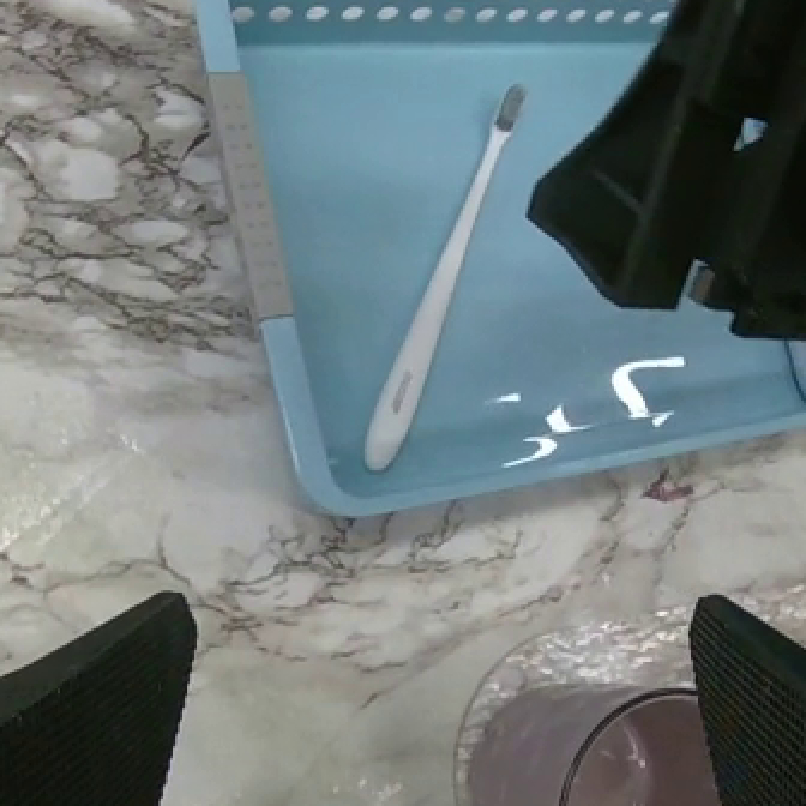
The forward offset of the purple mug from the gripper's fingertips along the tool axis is 6.9 centimetres.
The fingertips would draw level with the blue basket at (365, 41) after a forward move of 32.4 centimetres.
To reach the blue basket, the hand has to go left.
